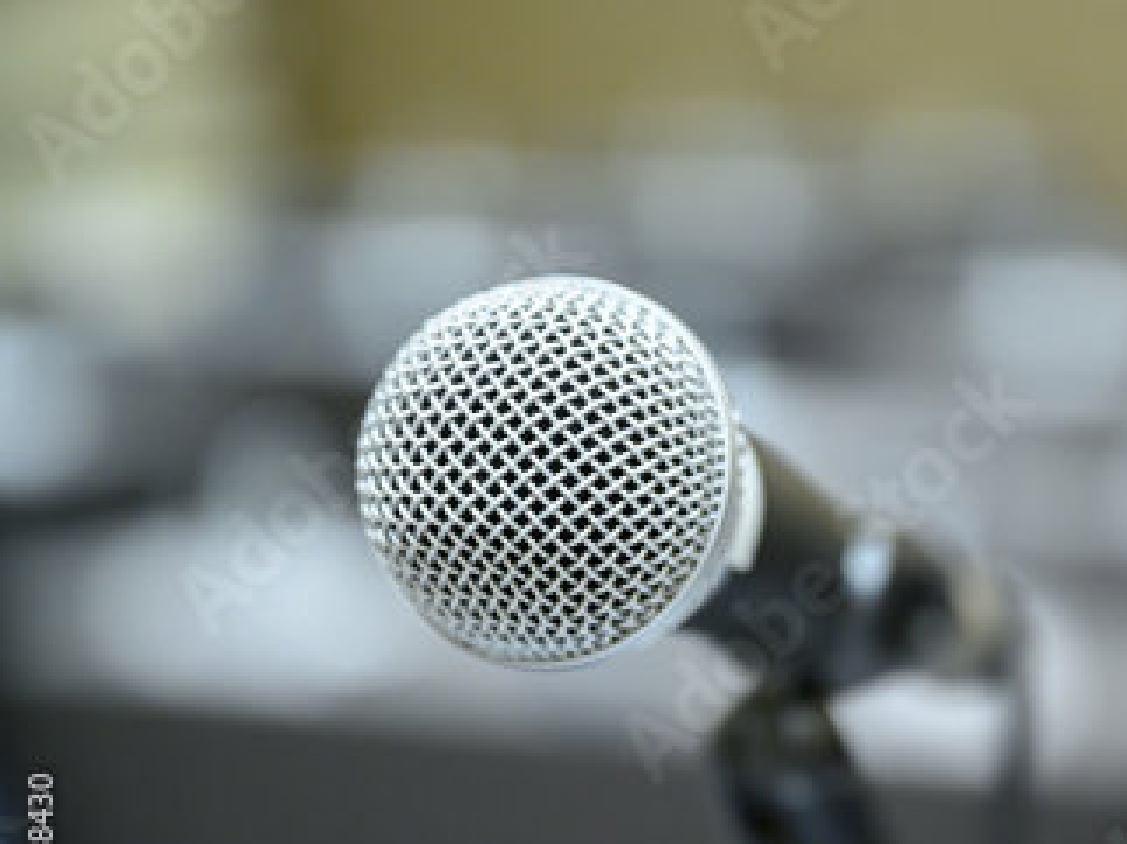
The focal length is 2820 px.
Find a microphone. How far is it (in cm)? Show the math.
Pixel: (631, 502)
Edge pixels: (372, 397), (1002, 656)
Span in pixels = sqrt((1002 - 372)**2 + (656 - 397)**2) = 681 px
True span ~ 9.5 cm
Depth = focal length * true span / span in pixels = 2820 * 9.5 / 681 = 39.3 cm
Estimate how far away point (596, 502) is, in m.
0.39
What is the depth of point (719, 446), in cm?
39.5
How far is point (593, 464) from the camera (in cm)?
38.8
